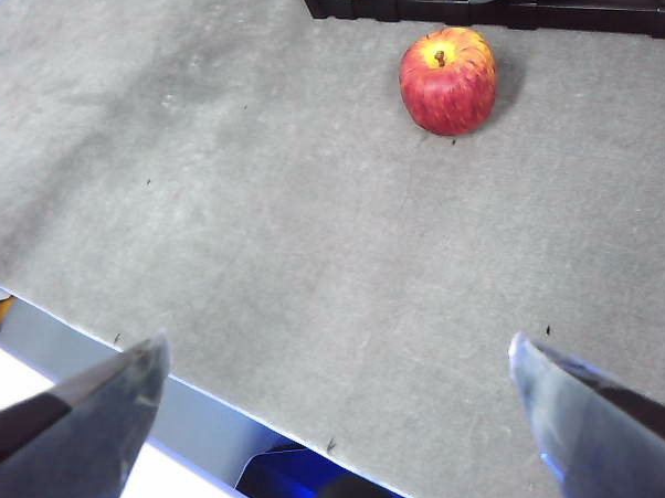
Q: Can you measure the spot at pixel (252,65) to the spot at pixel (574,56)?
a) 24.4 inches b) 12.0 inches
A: b
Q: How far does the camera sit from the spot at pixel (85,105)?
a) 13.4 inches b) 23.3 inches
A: b
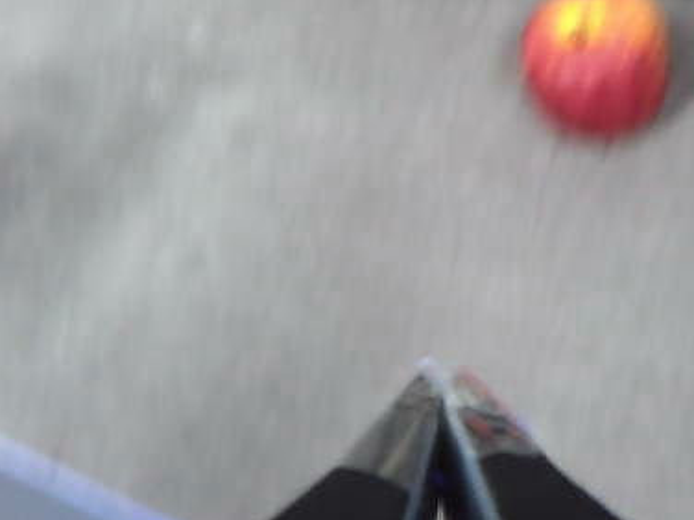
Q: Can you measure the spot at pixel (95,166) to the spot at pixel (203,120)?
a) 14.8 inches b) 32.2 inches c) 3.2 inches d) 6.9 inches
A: c
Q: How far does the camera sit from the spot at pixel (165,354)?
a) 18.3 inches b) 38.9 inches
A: a
